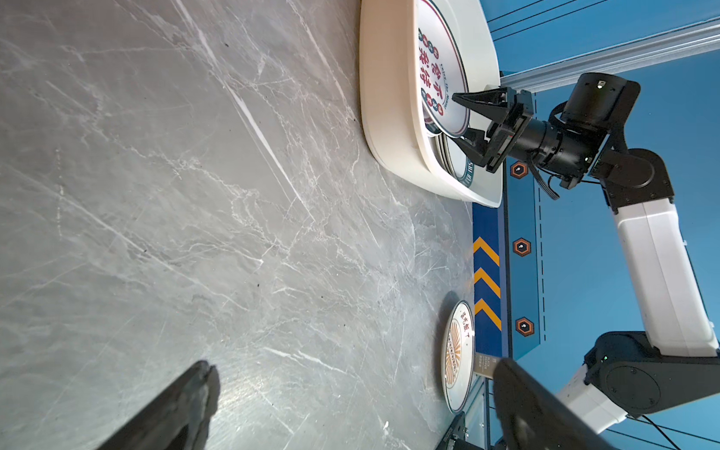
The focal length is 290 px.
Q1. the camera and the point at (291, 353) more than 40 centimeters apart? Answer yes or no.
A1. no

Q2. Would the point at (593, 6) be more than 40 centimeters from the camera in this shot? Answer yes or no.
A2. yes

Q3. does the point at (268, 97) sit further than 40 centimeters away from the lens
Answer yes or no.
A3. no

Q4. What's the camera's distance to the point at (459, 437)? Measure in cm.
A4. 63.0

